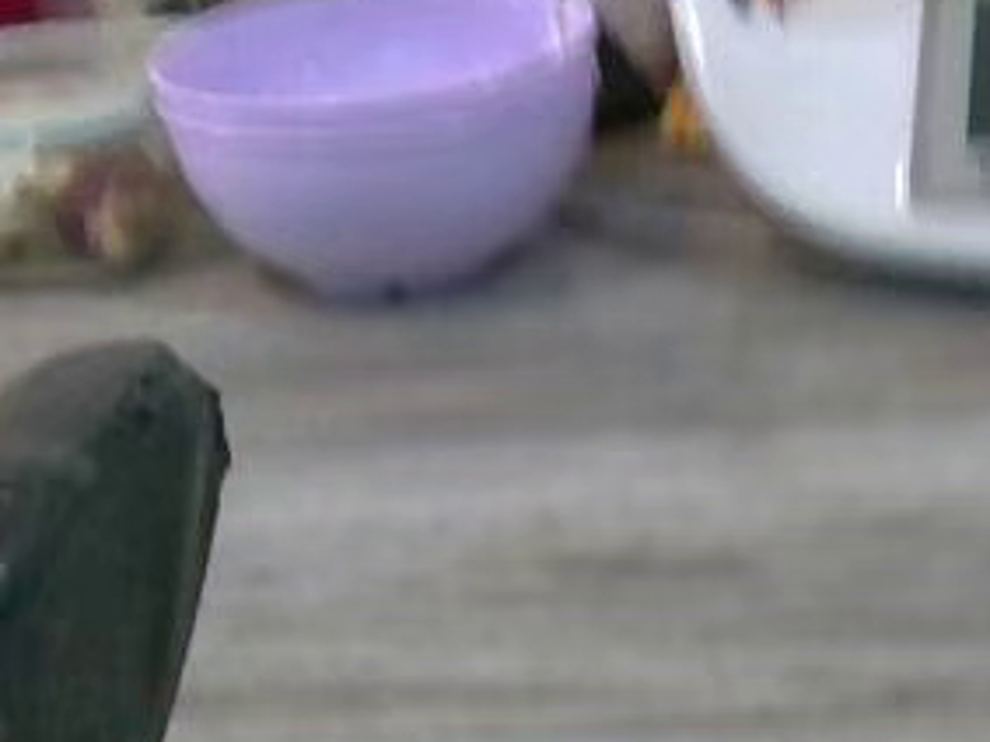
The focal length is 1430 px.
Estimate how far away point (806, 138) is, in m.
0.424
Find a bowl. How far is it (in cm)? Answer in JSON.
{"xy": [376, 131], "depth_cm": 40.5}
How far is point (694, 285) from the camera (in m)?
0.450
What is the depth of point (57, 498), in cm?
7.3
